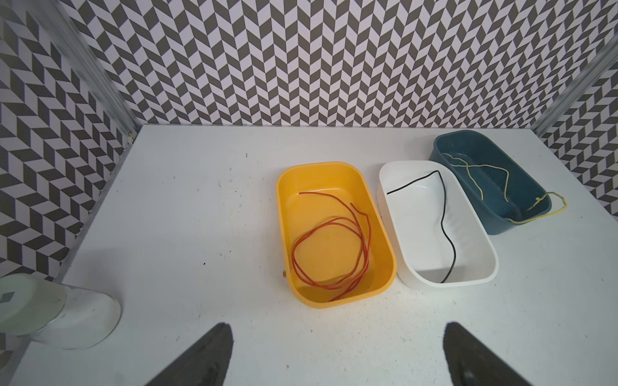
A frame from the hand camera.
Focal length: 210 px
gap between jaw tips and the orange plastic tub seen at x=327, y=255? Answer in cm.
Around 30.3 cm
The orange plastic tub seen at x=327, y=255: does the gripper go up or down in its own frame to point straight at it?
Down
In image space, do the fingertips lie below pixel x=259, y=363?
No
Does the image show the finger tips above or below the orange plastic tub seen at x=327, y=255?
Below
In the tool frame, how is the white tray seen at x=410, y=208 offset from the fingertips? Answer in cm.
Right 18.3 cm, then down 12.6 cm, then forward 37.4 cm
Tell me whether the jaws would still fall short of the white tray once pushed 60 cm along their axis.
No
